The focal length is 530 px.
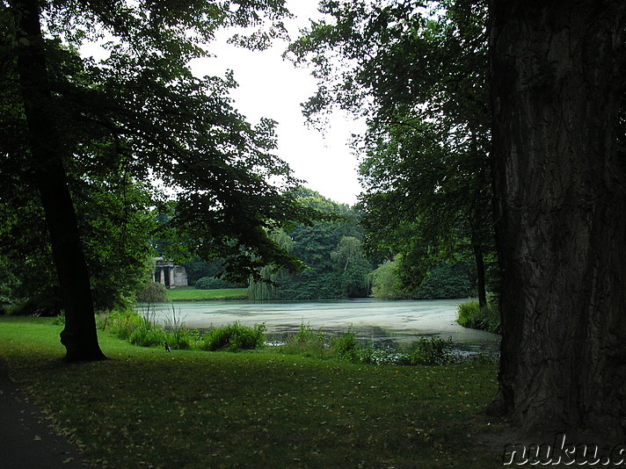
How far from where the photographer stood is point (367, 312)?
32491mm

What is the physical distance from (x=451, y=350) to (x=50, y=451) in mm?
11301

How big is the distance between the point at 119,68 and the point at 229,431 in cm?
835

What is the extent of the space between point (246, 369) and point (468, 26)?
8.25 meters

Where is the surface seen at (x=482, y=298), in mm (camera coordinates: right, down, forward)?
(6973, 2629, 22000)

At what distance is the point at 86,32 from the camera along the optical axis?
1261 cm

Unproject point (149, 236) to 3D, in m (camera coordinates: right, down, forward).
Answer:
(-4.32, 0.06, 14.08)

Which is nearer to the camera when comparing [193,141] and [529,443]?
[529,443]

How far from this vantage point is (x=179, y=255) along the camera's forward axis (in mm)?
13142

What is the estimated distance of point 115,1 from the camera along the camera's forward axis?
1156 centimetres

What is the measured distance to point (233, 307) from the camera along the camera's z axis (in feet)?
134

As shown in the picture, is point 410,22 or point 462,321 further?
point 462,321

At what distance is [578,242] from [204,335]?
15.1 meters

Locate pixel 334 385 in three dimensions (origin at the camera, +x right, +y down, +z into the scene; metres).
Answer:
(0.32, 2.24, 7.91)

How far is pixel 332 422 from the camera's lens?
5.56 m

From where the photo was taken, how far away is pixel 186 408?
6.43 m

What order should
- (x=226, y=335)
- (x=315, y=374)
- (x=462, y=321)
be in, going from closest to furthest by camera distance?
(x=315, y=374)
(x=226, y=335)
(x=462, y=321)

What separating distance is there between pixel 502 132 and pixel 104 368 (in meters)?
8.16

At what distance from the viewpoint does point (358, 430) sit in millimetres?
5147

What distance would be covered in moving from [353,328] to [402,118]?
1072cm

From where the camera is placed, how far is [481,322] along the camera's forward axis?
21.2 metres

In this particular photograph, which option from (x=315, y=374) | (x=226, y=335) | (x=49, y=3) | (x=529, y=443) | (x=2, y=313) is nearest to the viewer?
(x=529, y=443)

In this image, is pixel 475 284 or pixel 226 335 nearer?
pixel 226 335
